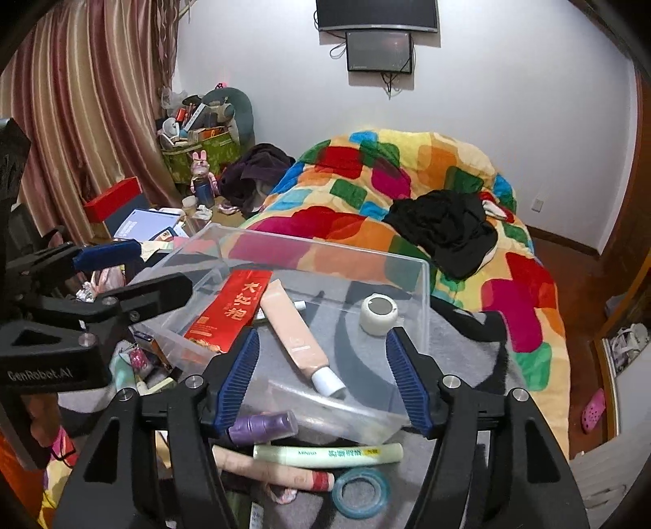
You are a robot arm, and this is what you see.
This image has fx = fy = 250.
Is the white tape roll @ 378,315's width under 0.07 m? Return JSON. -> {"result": true}
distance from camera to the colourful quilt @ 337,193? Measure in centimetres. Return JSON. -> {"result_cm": 68.7}
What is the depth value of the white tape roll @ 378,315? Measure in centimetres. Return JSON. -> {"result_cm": 23.6}
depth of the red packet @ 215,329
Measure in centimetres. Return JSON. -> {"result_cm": 21.6}
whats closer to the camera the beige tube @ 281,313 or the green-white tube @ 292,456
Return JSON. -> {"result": "green-white tube"}
